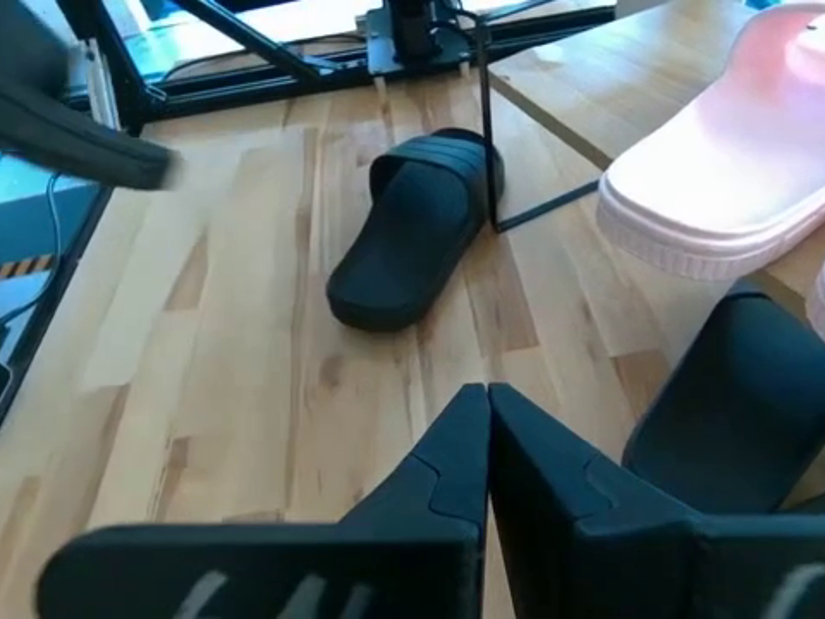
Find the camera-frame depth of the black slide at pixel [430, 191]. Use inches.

Somewhere near 18.3in.

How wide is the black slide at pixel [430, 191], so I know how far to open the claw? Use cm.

8.7cm wide.

